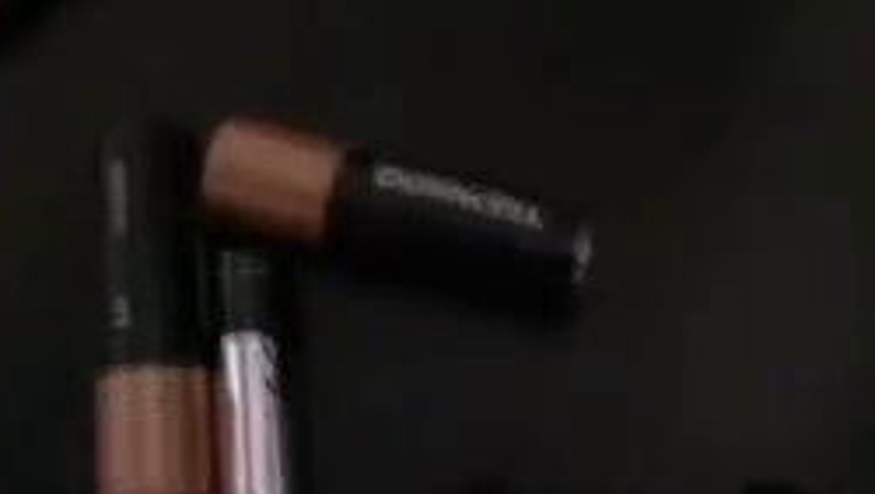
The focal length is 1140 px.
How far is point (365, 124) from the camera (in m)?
0.16
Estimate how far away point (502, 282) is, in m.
0.14
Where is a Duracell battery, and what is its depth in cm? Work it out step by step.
Pixel: (400, 218)
Opposite edges: (203, 161), (586, 271)
Size in pixels = √((586 - 203)² + (271 - 161)²) = 398 px
Physical size ≈ 5.1 cm
Distance from the camera = focal length × physical size / size in pixels = 1140 × 5.1 / 398 = 14.6 cm
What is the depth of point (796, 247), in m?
0.15
